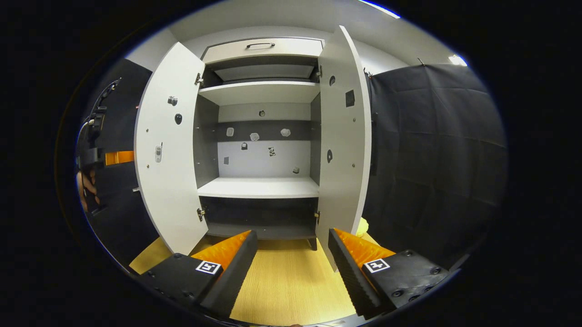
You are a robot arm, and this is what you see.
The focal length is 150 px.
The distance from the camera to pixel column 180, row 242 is 296 mm.
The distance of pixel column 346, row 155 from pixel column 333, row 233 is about 219 mm.
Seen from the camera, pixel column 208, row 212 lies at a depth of 564 mm.
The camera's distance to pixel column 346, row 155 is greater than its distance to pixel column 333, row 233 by 175 mm.
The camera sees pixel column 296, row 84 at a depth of 472 mm.
